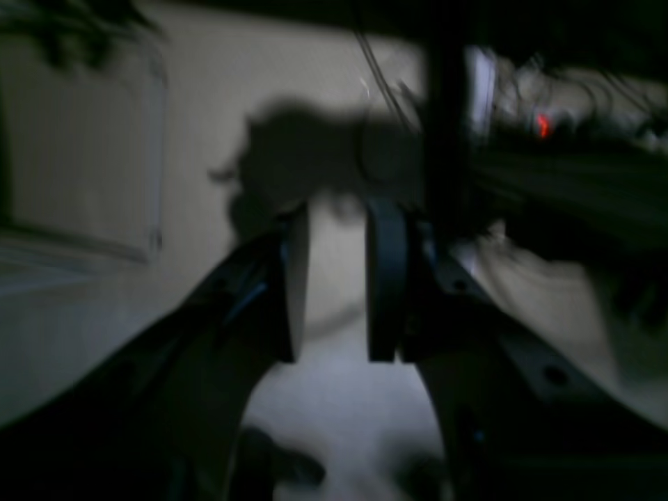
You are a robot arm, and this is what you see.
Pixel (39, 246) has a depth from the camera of 27 cm.
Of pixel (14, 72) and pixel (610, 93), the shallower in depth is pixel (610, 93).
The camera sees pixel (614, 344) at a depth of 25 cm.
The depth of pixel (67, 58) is 24 cm.
